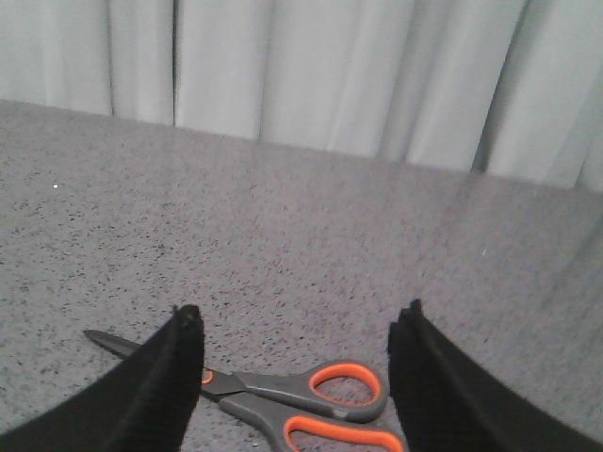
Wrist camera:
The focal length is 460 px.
### Between pixel x=366, y=287 and pixel x=47, y=418, what's closest to the camera?
Pixel x=47, y=418 is nearer.

### Between pixel x=88, y=392 and pixel x=238, y=246, what's closest to the camera?
Pixel x=88, y=392 is nearer.

### Between pixel x=456, y=394 and pixel x=110, y=52, what's closest to the camera?
Pixel x=456, y=394 is nearer.

### What is the Euclidean distance between pixel x=456, y=394 and pixel x=366, y=287? (in meters)
Around 0.310 m, point to point.

### Estimate depth: pixel x=160, y=250. (in meters)
It's roughly 0.378 m from the lens.

